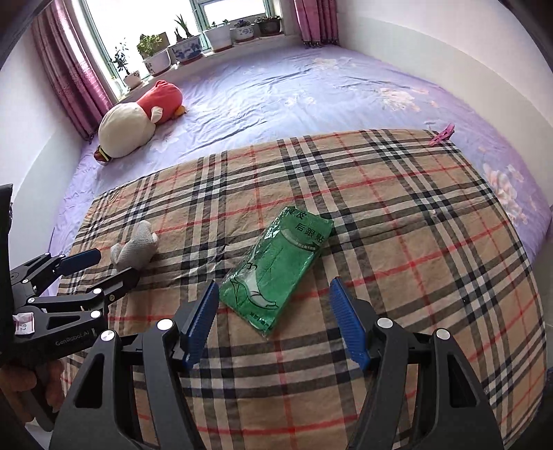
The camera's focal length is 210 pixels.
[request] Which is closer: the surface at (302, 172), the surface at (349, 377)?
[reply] surface at (349, 377)
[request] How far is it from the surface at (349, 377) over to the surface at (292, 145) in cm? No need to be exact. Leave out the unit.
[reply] 23
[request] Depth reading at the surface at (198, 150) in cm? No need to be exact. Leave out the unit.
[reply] 68
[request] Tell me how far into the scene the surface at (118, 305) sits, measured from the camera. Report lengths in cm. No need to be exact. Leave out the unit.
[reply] 15
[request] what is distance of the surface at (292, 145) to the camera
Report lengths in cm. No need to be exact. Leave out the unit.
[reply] 23
